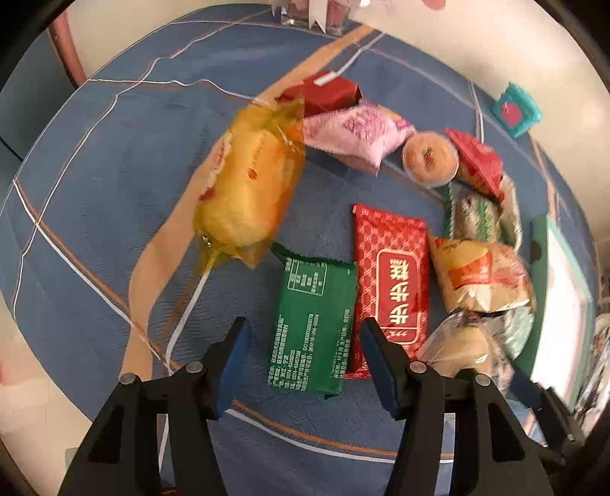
Point to a green packet. (315, 324)
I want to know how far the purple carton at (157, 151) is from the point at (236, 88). I'd need a view that shows the purple carton, and this one doesn't.
Locate a red packet and estimate the distance from the camera (meters). (391, 279), 0.175 meters
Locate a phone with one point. No phone in view, so I can't say.
